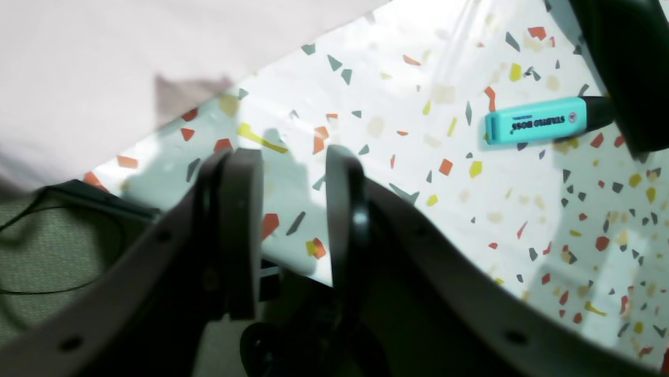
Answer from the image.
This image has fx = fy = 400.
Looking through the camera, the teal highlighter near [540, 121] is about twenty-eight centimetres away.
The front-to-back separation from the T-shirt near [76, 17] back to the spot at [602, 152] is seventeen centimetres.
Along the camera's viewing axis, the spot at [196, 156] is nineteen centimetres out.
